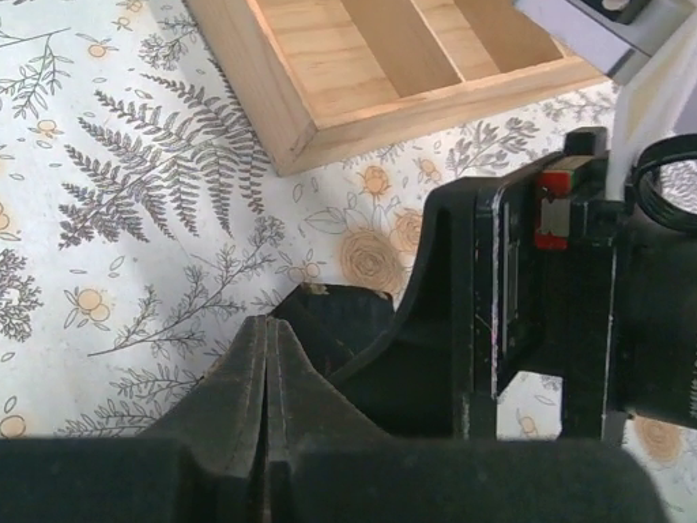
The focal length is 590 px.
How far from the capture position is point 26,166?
0.255 metres

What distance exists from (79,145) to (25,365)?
0.110 metres

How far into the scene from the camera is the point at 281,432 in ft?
0.258

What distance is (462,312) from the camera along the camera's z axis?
0.137 m

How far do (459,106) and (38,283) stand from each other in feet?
0.866

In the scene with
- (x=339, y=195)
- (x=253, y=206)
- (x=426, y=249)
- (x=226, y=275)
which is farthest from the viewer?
(x=339, y=195)

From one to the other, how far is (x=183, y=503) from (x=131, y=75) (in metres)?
0.308

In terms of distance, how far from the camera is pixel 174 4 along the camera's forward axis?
0.332 meters

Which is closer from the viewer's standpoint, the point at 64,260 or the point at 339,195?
the point at 64,260

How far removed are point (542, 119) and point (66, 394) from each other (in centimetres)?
38.8

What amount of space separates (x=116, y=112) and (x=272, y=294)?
0.406ft

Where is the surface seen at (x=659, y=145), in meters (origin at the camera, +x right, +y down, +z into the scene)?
(0.074, -0.028, 0.150)

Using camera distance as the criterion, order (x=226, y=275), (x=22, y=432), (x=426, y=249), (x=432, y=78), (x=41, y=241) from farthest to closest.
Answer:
1. (x=432, y=78)
2. (x=226, y=275)
3. (x=41, y=241)
4. (x=22, y=432)
5. (x=426, y=249)

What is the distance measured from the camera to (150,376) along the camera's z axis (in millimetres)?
250

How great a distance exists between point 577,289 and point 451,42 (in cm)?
33.0

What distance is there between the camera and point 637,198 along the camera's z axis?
15.7cm

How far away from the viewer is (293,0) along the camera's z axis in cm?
36.8

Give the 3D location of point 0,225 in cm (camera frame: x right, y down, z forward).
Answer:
(-15.3, -1.6, 24.0)

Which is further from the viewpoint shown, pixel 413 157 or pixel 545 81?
pixel 545 81

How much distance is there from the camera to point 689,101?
58.8 cm

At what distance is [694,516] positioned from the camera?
38.4cm

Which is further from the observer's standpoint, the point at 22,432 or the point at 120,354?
the point at 120,354

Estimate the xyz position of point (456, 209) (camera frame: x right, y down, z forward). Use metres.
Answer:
(0.023, -0.012, 0.132)
